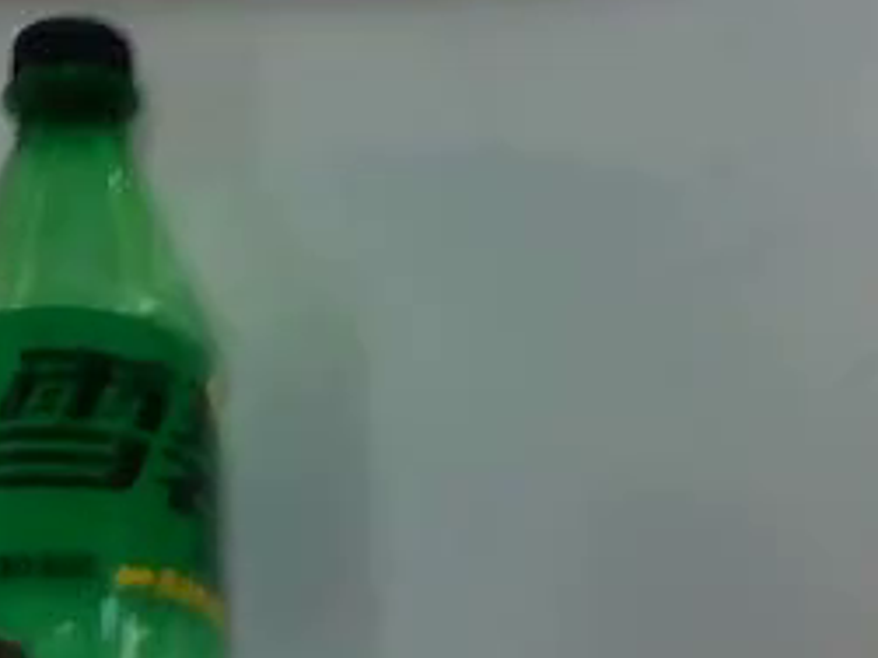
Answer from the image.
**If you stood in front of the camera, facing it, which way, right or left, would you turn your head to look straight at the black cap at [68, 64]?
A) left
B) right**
B

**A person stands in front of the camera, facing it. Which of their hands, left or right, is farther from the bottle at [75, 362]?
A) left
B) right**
A

